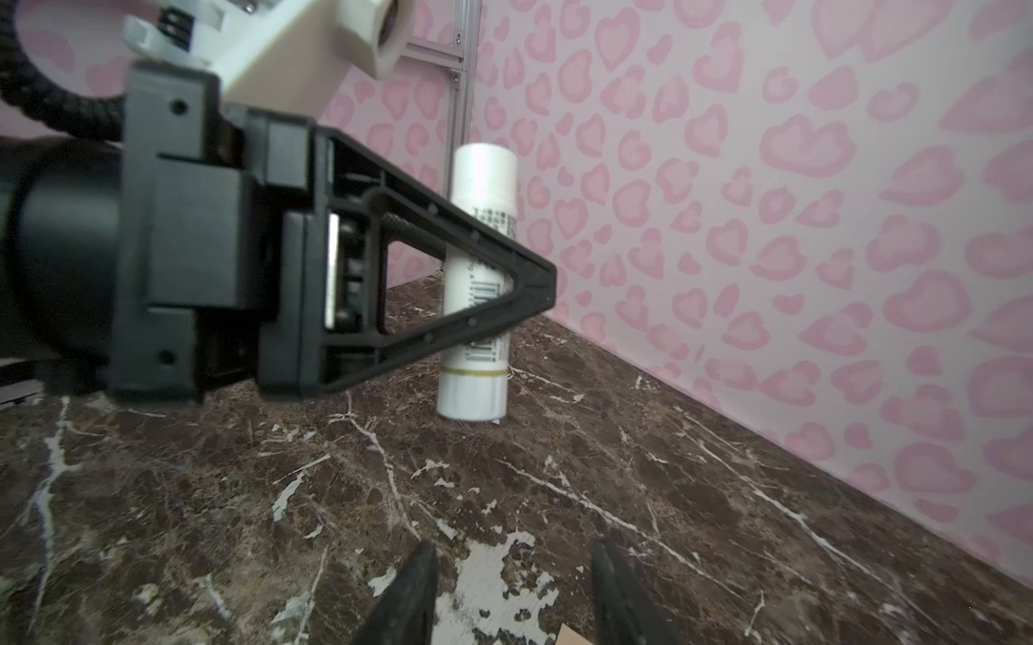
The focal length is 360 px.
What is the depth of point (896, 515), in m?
0.478
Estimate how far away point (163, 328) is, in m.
0.069
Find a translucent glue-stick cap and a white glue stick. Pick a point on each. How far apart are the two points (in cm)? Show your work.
Translucent glue-stick cap: pixel (482, 164), depth ~ 12.5 cm
White glue stick: pixel (475, 366), depth ~ 12.3 cm
Gap across the image ~ 6.5 cm
Depth gap = 12.5 - 12.3 = 0.2 cm
Distance = sqrt(gap across the image**2 + depth gap**2) = sqrt(6.5**2 + 0.2**2) = 6.5 cm
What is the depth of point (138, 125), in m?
0.068
